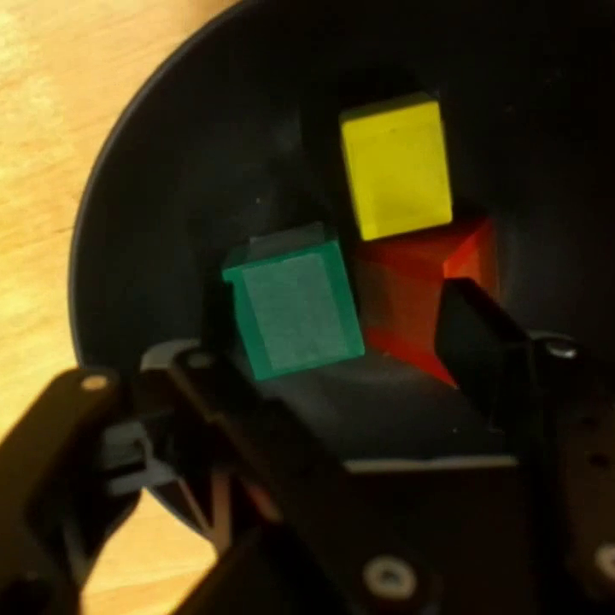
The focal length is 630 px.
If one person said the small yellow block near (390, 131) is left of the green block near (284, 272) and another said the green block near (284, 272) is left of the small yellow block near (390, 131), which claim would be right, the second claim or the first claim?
the second claim

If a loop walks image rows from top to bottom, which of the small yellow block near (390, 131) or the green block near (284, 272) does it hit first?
the small yellow block

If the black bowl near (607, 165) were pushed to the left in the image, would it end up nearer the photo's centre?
yes

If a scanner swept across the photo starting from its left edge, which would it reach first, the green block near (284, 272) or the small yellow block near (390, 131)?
the green block

